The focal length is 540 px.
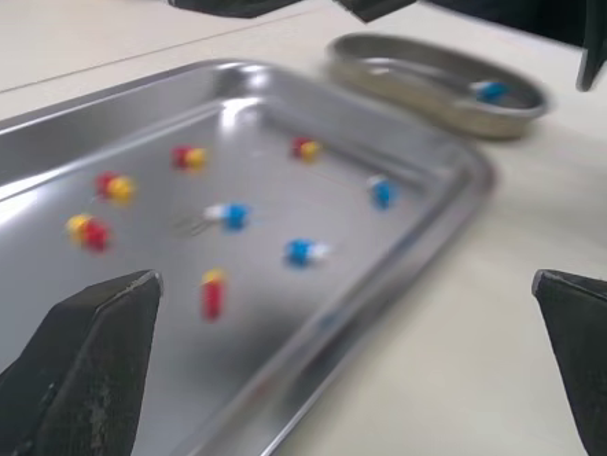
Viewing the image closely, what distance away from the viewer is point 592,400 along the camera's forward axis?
82mm

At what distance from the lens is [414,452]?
0.552 ft

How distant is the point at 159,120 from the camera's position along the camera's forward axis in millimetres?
330

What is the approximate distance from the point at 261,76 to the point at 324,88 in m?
0.048

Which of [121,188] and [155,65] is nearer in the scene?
[121,188]

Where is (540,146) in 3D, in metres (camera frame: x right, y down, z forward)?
(0.165, -0.057, 0.376)

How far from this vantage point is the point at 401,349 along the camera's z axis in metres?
0.203

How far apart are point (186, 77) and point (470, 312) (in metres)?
0.231

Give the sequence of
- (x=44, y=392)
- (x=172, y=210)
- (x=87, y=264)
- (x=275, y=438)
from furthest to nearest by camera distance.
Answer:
(x=172, y=210) > (x=87, y=264) > (x=275, y=438) > (x=44, y=392)

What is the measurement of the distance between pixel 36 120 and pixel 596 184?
328 mm

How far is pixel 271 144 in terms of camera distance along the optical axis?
0.328m

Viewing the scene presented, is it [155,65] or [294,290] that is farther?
[155,65]

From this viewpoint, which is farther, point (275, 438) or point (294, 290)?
point (294, 290)

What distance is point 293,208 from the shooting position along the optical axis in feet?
0.902

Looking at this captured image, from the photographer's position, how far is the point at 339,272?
0.236 m

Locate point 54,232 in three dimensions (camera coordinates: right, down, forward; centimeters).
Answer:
(-10.7, 0.2, 23.3)

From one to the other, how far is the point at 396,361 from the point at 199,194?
13.3 centimetres

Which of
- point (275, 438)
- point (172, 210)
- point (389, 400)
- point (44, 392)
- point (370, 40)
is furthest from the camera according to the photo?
point (370, 40)

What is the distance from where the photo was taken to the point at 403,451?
6.62 inches

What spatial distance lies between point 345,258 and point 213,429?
10.6 cm

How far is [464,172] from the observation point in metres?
0.294

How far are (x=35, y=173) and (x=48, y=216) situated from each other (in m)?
0.039

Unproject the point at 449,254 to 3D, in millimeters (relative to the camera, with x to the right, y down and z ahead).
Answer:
(70, 13, 257)
